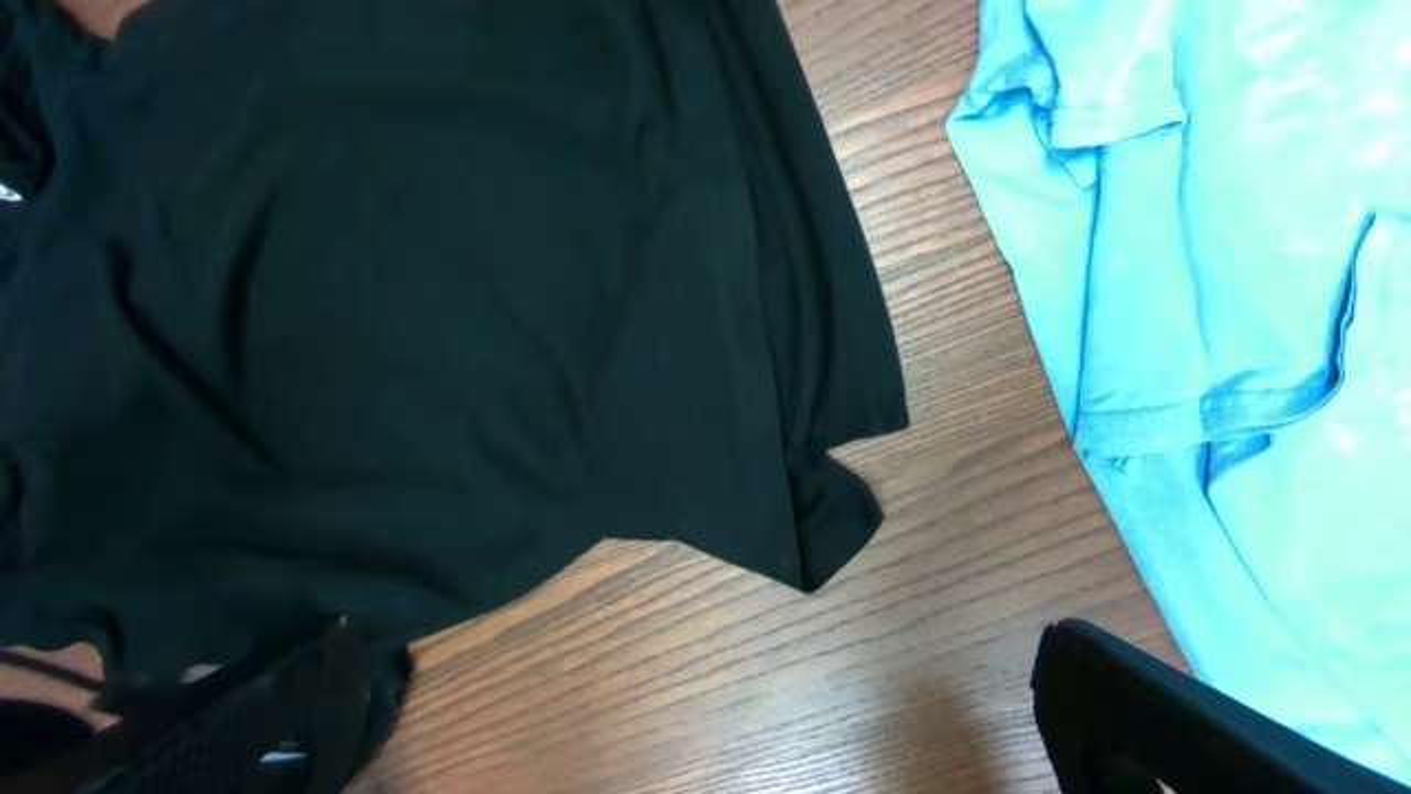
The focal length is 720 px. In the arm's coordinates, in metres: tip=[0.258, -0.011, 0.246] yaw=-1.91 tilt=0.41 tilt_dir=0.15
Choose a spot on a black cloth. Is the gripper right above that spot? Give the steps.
Black cloth: at (444, 309)
Spot straight below the gripper: (807, 431)
Gap right in the picture ≈ -0.195 m
Gap up in the picture ≈ 0.059 m
Picture right, in the arm's axes = (cos(yaw), sin(yaw)) = (cos(-1.91), sin(-1.91)) = (-0.333, -0.943)
Picture up, in the arm's axes = (-sin(yaw), cos(yaw)) = (0.943, -0.333)
Move = gap right · picture right + gap up · picture up = -0.195 · (-0.333, -0.943) + 0.059 · (0.943, -0.333) = (0.121, 0.164) m
Target = tip + move = (0.258, -0.011) + (0.121, 0.164) = (0.379, 0.153) m
Length of the move = √(0.121² + 0.164²) = 0.204 m
Lined up (within 0.02 m)? 0.204 ≥ 0.02, so no
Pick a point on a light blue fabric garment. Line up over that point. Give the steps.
Light blue fabric garment: at (1178, 129)
Spot straight below the gripper: (807, 431)
Gap right in the picture ≈ 0.148 m
Gap up in the picture ≈ 0.128 m
Picture right, in the arm's axes = (cos(yaw), sin(yaw)) = (cos(-1.91), sin(-1.91)) = (-0.333, -0.943)
Picture up, in the arm's axes = (-sin(yaw), cos(yaw)) = (0.943, -0.333)
Move = gap right · picture right + gap up · picture up = 0.148 · (-0.333, -0.943) + 0.128 · (0.943, -0.333) = (0.071, -0.182) m
Target = tip + move = (0.258, -0.011) + (0.071, -0.182) = (0.329, -0.193) m
Length of the move = √(0.071² + (-0.182)²) = 0.195 m
Lined up already (within 0.02 m)? 0.195 ≥ 0.02, so no
